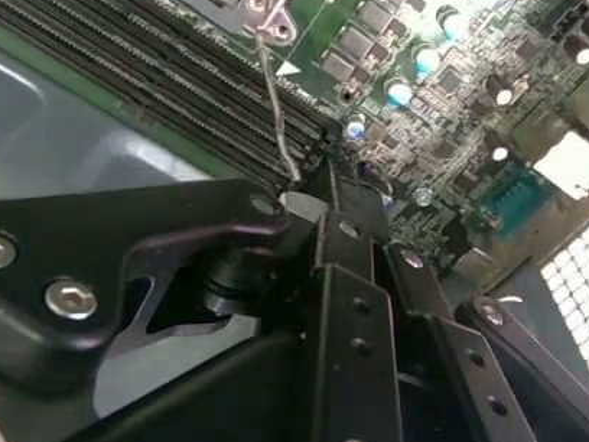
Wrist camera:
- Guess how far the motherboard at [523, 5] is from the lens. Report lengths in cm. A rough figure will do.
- 19 centimetres
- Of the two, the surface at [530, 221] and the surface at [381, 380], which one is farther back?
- the surface at [530, 221]
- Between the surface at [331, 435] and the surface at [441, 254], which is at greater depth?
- the surface at [441, 254]
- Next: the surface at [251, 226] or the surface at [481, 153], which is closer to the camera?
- the surface at [251, 226]
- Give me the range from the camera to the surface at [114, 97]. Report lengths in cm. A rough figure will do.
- 21 centimetres
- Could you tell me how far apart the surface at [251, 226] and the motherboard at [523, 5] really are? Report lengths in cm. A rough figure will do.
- 14 centimetres
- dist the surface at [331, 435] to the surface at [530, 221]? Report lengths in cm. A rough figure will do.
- 17 centimetres
